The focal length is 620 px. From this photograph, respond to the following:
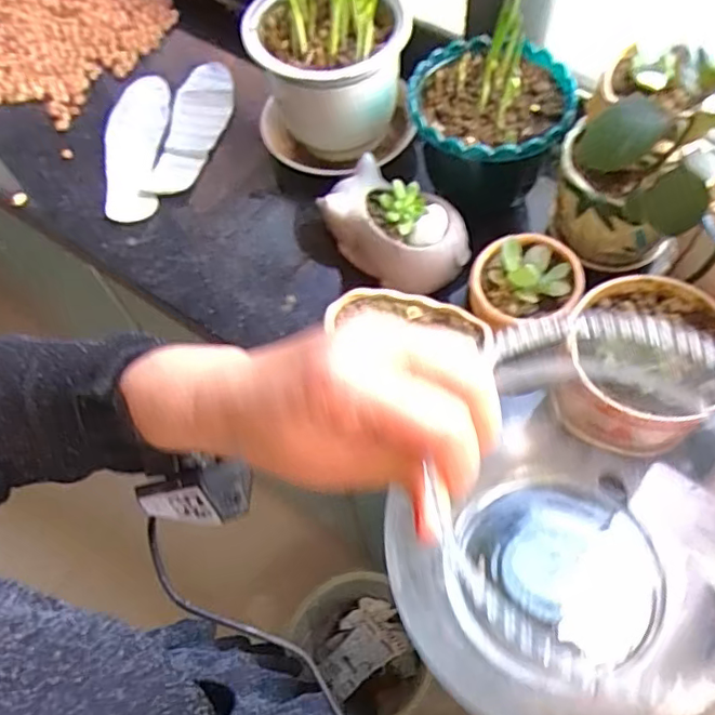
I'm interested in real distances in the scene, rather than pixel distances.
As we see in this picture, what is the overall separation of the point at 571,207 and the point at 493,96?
0.12m

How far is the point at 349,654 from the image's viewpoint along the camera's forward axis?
110.7 cm

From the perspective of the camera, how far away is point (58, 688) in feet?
0.74

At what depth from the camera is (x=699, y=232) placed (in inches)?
18.76

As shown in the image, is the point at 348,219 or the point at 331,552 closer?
the point at 348,219

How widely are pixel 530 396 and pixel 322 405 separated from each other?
0.14 m

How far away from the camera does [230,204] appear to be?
0.68 meters

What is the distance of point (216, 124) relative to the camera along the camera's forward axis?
0.74 meters

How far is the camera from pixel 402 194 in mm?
527

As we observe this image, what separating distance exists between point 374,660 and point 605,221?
2.949 ft

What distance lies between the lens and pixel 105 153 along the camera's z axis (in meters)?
0.73

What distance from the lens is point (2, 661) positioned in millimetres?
223

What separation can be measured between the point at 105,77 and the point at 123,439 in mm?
631

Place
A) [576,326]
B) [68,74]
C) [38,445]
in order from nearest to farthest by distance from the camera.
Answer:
[576,326]
[38,445]
[68,74]

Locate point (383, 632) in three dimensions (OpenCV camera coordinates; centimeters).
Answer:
(5.3, 52.7, 112.2)

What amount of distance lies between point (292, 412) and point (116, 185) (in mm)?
578

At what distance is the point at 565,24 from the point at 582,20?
31 mm

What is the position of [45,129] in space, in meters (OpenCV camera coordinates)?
(-0.346, -0.251, 0.750)

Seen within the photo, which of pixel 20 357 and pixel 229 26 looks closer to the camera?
pixel 20 357

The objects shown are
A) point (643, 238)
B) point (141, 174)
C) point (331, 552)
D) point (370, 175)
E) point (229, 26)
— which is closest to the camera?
point (643, 238)

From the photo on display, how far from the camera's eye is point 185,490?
1.011 feet

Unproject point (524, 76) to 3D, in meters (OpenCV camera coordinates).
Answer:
(0.153, -0.249, 0.575)

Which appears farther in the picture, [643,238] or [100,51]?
[100,51]
